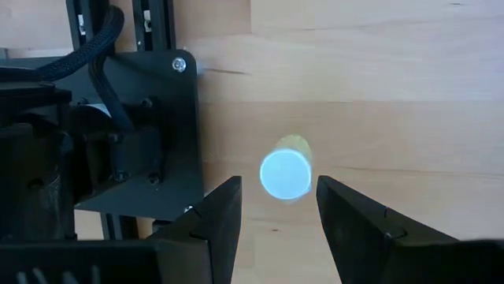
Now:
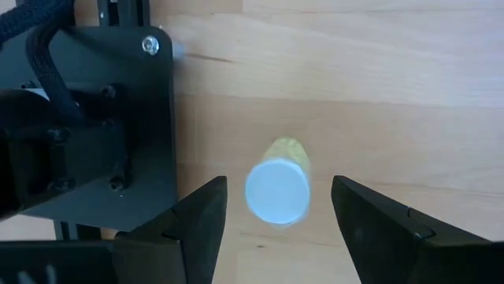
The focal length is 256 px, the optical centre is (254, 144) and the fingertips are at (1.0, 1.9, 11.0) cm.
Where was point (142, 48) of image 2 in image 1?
[172, 67]
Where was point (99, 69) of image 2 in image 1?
[139, 85]
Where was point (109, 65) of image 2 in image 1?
[147, 82]
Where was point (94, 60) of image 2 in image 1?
[134, 79]
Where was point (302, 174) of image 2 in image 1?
[305, 162]
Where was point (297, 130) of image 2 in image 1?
[302, 127]
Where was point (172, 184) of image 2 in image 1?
[199, 179]
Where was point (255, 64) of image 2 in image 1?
[264, 74]
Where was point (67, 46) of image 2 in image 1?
[114, 69]
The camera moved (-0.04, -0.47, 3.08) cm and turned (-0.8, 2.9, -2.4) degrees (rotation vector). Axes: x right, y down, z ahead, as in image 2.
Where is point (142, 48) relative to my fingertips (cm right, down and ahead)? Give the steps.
Same point in image 1: (172, 67)
Lens distortion: small
Without the rotation = (172, 67) rotated by (0.8, -2.9, 2.4) degrees = (161, 58)
Disparity in x = 161 - 142 = 19 px
Pixels from centre = 161 - 254 = -93 px
Depth = (focal length * move right - pixels from centre * move ahead) / disparity = (256 * (-0.04) - (-93) * 3.08) / 19 = (-10.24 - (-286.44)) / 19 = 276.2 / 19 = 14.5 cm
Right of the camera = (x - centre x) * depth / focal length = (142 - 254) * 14.5 / 256 = -6.3 cm
Down from the camera = (y - centre y) * depth / focal length = (48 - 144) * 14.5 / 256 = -5.4 cm
Offset = (right, down, depth) - fingertips = (-6.3, -5.4, 14.5) - (1.0, 1.9, 11.0) = (-7.3, -7.3, 3.5) cm
If I closed now, would that point be between the fingertips? no
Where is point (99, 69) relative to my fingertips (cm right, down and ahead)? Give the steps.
Same point in image 1: (139, 85)
Lens distortion: small
Without the rotation = (139, 85) rotated by (0.8, -2.9, 2.4) degrees = (125, 75)
Disparity in x = 125 - 99 = 26 px
Pixels from centre = 125 - 254 = -129 px
Depth = (focal length * move right - pixels from centre * move ahead) / disparity = (256 * (-0.04) - (-129) * 3.08) / 26 = (-10.24 - (-397.32)) / 26 = 387.08 / 26 = 14.9 cm
Right of the camera = (x - centre x) * depth / focal length = (99 - 254) * 14.9 / 256 = -9.0 cm
Down from the camera = (y - centre y) * depth / focal length = (69 - 144) * 14.9 / 256 = -4.4 cm
Offset = (right, down, depth) - fingertips = (-9.0, -4.4, 14.9) - (1.0, 1.9, 11.0) = (-10.0, -6.3, 3.9) cm
If I closed now, would that point be between the fingertips? no
